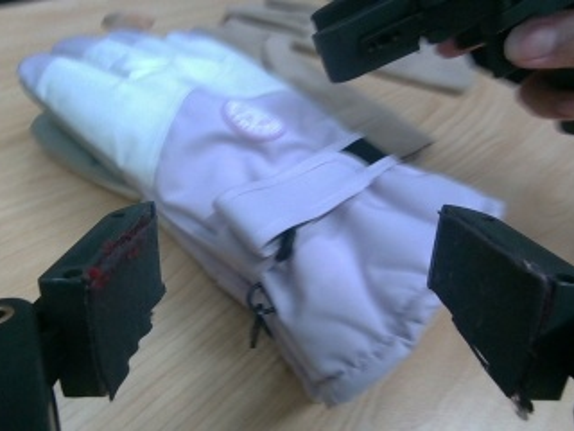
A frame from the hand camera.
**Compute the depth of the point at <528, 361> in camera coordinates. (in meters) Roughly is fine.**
0.07 m

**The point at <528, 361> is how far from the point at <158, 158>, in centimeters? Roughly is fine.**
14 cm

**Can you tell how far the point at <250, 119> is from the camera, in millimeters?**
171 mm

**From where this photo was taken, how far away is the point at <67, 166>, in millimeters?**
235 mm

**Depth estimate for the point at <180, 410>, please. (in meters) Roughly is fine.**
0.16 m

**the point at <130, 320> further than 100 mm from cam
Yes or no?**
No

